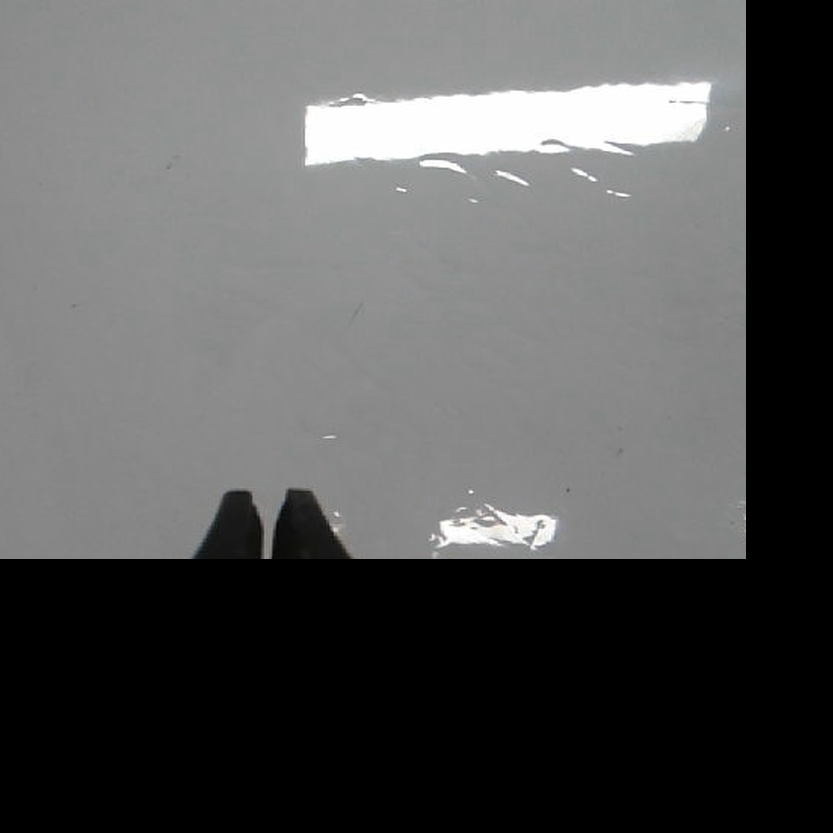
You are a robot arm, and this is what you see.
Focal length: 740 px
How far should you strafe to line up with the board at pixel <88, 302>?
left: 6.7 cm
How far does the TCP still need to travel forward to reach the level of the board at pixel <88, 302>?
17.5 cm
